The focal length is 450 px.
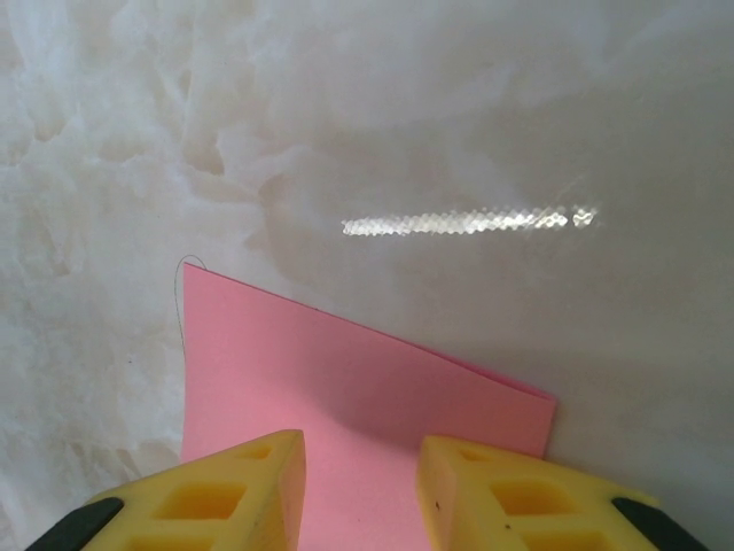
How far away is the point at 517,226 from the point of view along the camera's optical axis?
0.073 m

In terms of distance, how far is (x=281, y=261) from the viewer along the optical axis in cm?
10.0

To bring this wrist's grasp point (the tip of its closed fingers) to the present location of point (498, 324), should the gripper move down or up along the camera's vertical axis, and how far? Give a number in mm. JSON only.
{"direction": "up", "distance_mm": 28}

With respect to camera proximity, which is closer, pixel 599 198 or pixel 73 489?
pixel 599 198

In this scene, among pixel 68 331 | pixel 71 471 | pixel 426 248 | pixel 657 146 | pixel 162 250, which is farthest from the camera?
pixel 71 471

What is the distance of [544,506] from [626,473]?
15 millimetres

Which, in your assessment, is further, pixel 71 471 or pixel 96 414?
pixel 71 471

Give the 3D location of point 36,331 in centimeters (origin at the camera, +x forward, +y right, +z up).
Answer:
(17.3, -12.9, -2.0)

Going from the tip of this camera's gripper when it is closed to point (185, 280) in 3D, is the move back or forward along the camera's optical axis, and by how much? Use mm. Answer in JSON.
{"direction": "forward", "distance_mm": 26}

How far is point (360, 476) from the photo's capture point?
0.102 m

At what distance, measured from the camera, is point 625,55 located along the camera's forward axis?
0.061 metres

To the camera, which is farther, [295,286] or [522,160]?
[295,286]

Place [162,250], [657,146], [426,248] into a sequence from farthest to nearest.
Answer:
[162,250]
[426,248]
[657,146]

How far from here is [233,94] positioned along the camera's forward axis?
3.83 inches

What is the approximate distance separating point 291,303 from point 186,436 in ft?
0.214

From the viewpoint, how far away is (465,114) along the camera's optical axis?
0.241ft

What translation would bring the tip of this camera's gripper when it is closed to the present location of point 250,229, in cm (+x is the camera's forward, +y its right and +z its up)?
(1.0, -2.7, 4.7)

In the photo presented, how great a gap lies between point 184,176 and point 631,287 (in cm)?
9.9

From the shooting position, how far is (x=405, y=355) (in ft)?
0.291

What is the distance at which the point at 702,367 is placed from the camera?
0.210 feet

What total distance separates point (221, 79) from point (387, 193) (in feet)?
0.156

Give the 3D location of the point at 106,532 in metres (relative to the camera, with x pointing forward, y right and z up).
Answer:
(0.057, -0.033, -0.032)

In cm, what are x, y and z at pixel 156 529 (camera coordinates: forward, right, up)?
(5.8, -2.7, -3.2)

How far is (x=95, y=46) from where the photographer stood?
0.118 metres

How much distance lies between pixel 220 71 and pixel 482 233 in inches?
2.65

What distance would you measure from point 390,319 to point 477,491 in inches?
1.38

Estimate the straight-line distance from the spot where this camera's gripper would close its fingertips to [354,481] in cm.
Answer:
1.5
